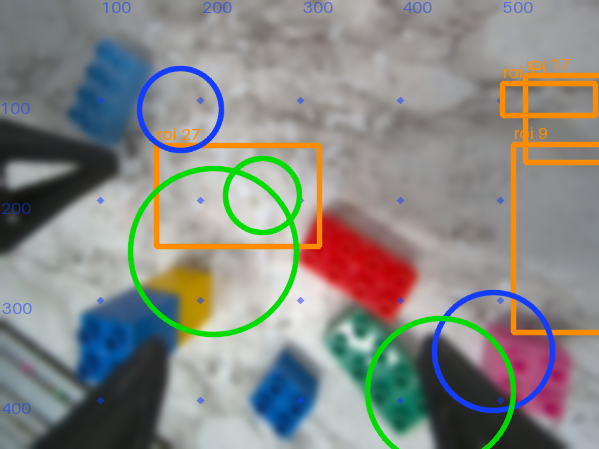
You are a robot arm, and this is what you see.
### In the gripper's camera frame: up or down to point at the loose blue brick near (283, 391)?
Head down to aim at the loose blue brick near (283, 391).

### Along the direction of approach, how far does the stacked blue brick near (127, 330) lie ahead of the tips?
38 mm ahead.

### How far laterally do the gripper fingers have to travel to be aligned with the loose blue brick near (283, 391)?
Maybe 2 mm left.

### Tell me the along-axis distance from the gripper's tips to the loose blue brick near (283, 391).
Still 50 mm.

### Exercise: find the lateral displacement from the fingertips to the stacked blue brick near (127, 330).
Roughly 77 mm left for the stacked blue brick near (127, 330).

